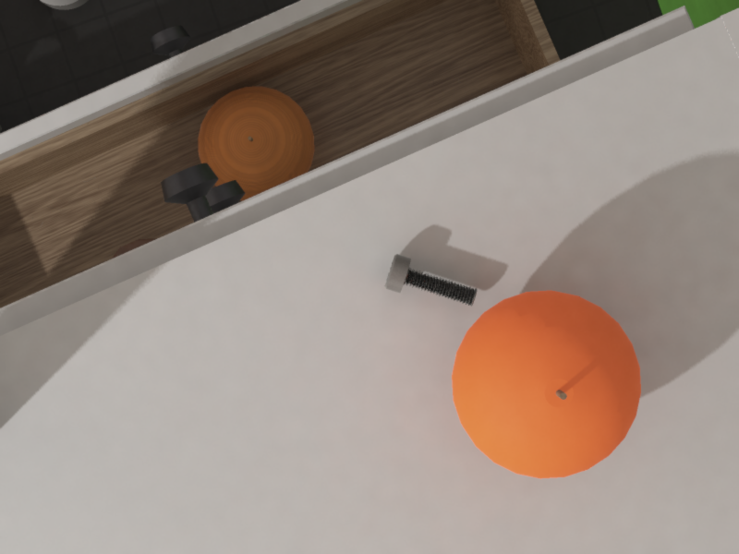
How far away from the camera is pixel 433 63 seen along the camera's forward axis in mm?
880

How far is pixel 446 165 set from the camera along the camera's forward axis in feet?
1.668

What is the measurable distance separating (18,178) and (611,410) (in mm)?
524

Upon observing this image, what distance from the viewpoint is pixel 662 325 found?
1.671ft

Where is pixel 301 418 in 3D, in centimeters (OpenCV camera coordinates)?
(-2.9, 6.0, 51.0)

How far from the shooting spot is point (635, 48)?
523 mm

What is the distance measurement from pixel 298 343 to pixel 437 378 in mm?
60

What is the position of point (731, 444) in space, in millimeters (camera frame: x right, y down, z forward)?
(152, 70, 510)

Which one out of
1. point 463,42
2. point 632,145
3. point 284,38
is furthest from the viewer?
point 463,42

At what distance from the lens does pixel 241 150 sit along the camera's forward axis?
2.648 ft

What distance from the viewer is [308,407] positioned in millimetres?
510

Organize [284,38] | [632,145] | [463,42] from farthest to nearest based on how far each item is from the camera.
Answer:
[463,42]
[284,38]
[632,145]

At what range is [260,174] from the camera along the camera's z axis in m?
0.812

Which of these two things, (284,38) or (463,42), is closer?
(284,38)

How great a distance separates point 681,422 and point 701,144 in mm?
117

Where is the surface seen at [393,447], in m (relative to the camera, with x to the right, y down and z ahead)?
(0.010, 0.072, 0.510)

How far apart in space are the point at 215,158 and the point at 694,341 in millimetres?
402

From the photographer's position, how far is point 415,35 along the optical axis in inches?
34.62

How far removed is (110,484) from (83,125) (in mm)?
348

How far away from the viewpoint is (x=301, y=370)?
51.0 centimetres

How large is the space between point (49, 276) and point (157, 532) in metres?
0.412

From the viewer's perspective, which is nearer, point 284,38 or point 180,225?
point 284,38
